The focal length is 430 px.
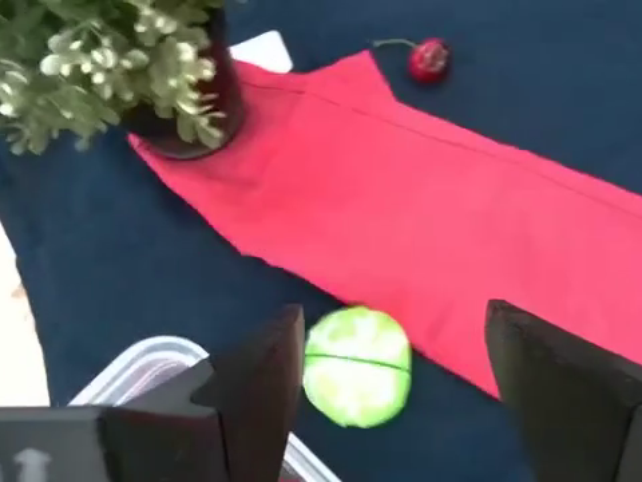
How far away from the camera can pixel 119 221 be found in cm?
26.6

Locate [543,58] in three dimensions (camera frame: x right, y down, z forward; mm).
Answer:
(143, -117, 267)

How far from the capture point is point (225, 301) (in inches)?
9.47

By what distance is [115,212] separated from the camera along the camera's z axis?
268mm

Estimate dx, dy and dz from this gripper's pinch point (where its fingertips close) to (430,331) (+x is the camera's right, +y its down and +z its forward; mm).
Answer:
(38, 26, 110)

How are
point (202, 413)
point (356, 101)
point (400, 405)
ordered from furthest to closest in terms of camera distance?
point (356, 101)
point (400, 405)
point (202, 413)

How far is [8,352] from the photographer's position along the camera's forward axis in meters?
0.255

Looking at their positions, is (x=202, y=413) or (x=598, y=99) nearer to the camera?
(x=202, y=413)

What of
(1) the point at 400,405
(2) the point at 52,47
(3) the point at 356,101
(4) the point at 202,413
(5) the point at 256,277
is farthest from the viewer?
(3) the point at 356,101

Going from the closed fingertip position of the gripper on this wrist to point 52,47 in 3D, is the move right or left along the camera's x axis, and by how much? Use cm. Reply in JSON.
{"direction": "left", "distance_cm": 9.6}

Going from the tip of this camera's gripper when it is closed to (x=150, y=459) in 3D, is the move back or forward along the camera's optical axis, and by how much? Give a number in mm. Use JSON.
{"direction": "back", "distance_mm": 65}

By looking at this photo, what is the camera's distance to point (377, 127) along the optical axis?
263 millimetres

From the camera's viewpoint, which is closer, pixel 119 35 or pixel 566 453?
pixel 566 453

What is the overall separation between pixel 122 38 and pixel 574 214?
8.82 inches

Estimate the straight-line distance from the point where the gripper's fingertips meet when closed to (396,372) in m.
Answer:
0.099

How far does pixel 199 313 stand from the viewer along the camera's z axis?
24.0cm

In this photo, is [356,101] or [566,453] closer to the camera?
[566,453]

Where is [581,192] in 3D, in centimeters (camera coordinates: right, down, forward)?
(14.8, -2.8, 23.6)

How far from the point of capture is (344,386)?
0.621 feet

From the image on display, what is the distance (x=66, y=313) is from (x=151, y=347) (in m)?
0.088

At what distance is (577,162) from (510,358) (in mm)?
204

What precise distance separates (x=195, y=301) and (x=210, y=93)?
112 millimetres

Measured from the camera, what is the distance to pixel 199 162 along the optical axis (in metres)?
0.270

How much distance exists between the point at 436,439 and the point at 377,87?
0.678 ft

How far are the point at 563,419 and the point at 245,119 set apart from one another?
253 millimetres

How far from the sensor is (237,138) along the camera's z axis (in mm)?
276

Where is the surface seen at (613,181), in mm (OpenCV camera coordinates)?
(169, -34, 237)
